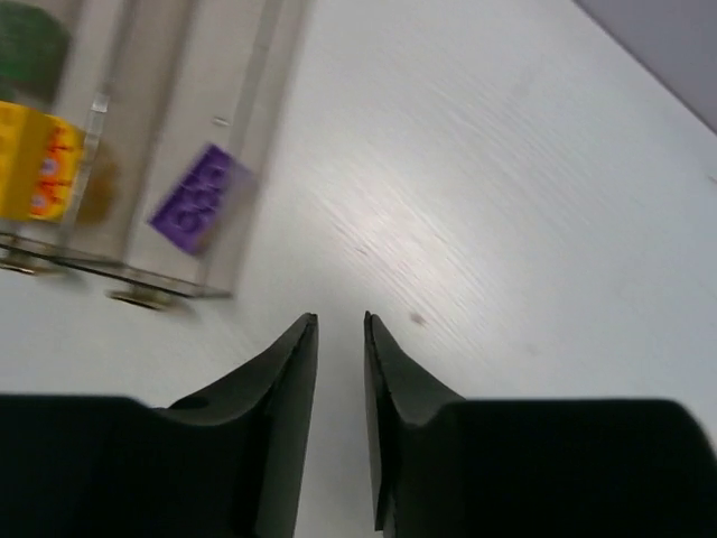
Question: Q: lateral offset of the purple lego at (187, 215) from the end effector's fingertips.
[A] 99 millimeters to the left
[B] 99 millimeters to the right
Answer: A

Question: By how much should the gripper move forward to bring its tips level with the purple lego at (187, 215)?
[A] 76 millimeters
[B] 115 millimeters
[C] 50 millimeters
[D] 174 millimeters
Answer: B

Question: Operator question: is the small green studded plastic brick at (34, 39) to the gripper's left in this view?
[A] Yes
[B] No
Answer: A

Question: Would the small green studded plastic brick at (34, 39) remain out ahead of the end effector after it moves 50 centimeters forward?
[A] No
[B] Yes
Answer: A

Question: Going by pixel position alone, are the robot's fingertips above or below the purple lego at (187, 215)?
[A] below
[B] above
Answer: A

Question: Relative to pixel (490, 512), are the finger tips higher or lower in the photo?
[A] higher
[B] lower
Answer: A

